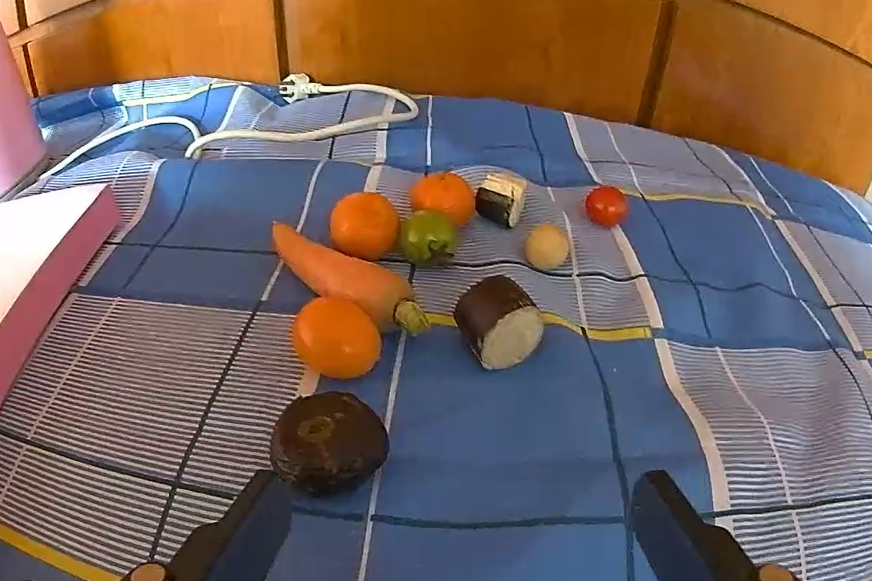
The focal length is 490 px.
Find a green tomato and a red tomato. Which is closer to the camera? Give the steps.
Green tomato: pixel (428, 235), depth ≈ 25.7 cm
Red tomato: pixel (605, 202), depth ≈ 30.5 cm
Comparison: 25.7 < 30.5
Closer to the camera: green tomato
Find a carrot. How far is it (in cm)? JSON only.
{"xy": [326, 271], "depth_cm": 23.3}
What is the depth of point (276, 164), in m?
0.321
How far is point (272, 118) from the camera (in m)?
0.401
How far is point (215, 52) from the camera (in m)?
0.412
